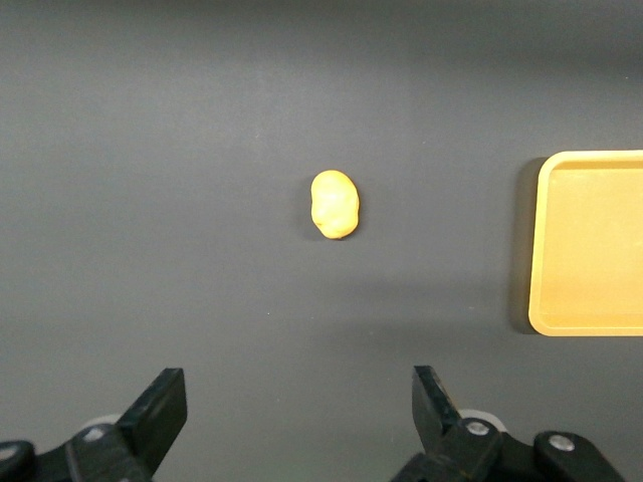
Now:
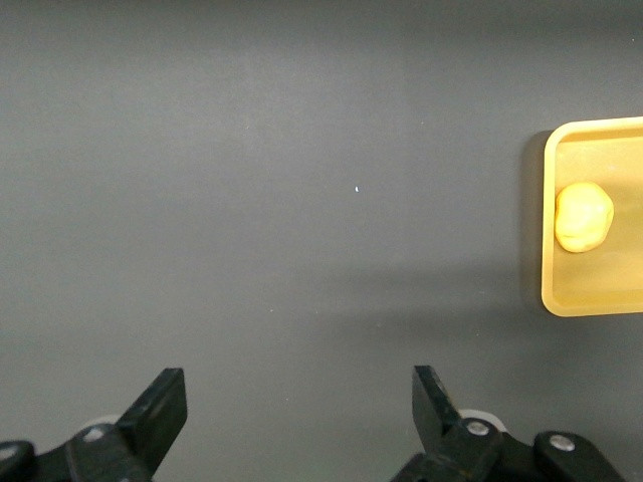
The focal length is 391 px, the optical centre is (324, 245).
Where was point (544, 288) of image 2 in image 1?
[531, 307]
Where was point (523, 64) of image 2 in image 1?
[523, 93]
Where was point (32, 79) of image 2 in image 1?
[53, 78]
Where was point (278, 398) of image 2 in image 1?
[270, 398]
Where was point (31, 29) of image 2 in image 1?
[56, 31]
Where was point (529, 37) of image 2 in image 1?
[530, 69]
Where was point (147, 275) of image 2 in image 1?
[150, 272]
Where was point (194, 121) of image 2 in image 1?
[206, 127]
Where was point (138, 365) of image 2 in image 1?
[135, 358]
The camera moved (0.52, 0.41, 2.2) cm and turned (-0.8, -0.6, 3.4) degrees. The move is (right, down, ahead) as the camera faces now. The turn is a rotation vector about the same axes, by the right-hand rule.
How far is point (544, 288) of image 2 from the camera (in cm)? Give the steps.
Match in image 1: (531, 307)
Lens distortion: small
Without the rotation = (531, 307) rotated by (0.8, 0.6, -3.4) degrees = (539, 289)
Parallax in x = 539 - 544 = -5 px, too small to triangulate
Depth ≈ 53.4 cm
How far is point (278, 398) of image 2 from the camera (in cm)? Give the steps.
Match in image 1: (270, 398)
Lens distortion: small
Without the rotation = (270, 398) rotated by (0.8, 0.6, -3.4) degrees = (283, 394)
Parallax in x = 283 - 278 = 5 px, too small to triangulate
Depth ≈ 60.0 cm
